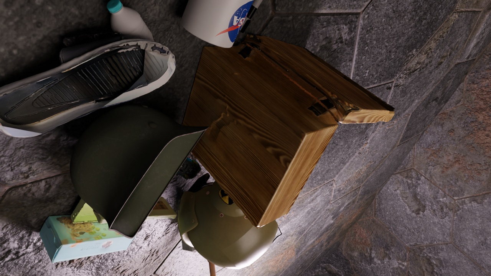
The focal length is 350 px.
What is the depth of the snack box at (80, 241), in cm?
72.9
